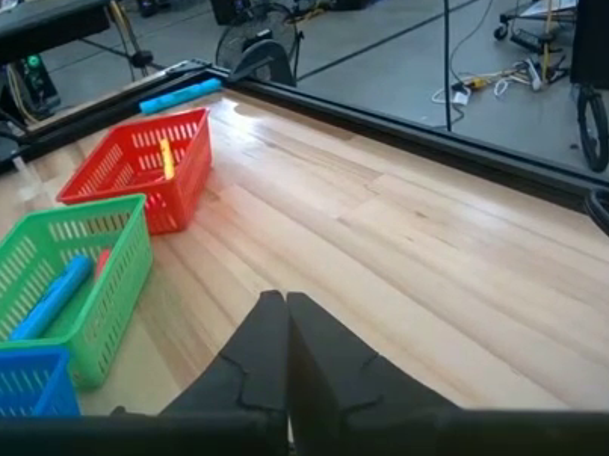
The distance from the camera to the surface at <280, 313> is 3.6 inches.
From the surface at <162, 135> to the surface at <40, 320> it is 9.5 inches.
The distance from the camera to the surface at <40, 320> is 13.1 inches.
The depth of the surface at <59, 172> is 23.2 inches.
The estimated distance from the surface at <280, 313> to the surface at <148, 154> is 18.3 inches.
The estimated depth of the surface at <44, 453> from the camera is 1.3 inches.
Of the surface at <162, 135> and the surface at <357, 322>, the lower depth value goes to the surface at <357, 322>.
